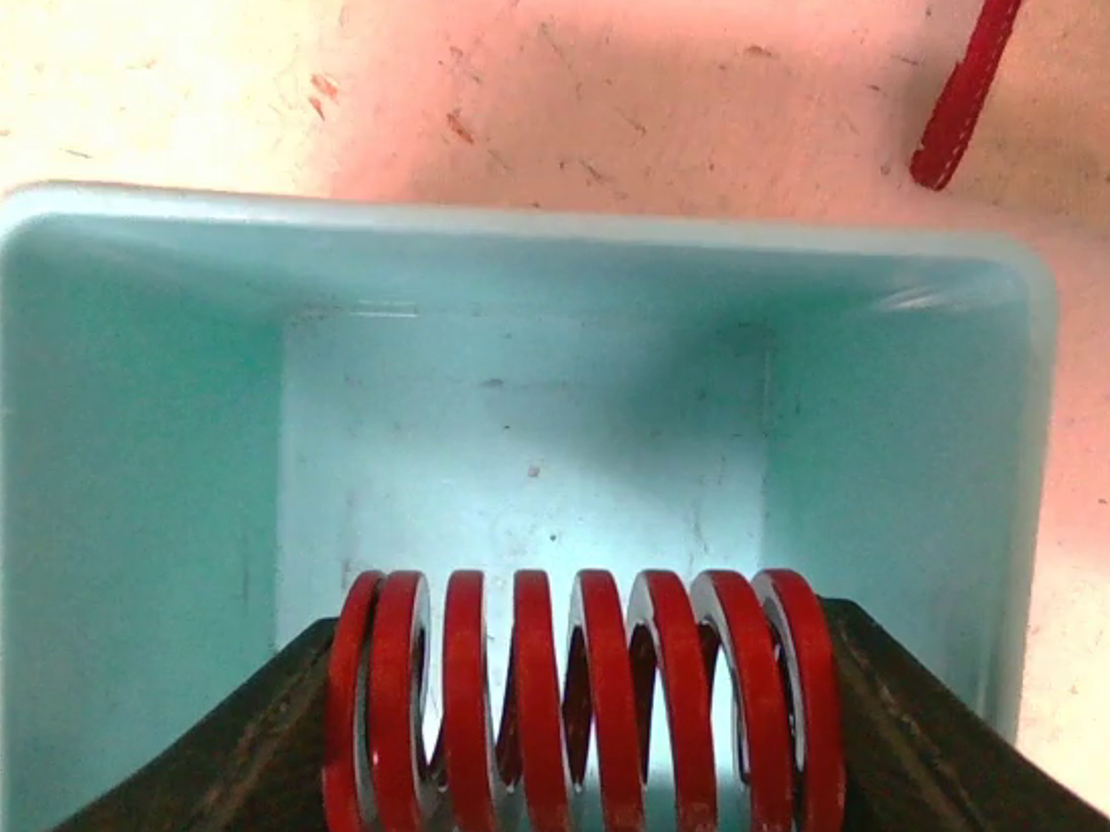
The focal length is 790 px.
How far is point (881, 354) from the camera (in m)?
0.109
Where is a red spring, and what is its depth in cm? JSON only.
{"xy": [398, 794], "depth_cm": 6.6}
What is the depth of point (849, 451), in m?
0.120
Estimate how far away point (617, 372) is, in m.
0.147
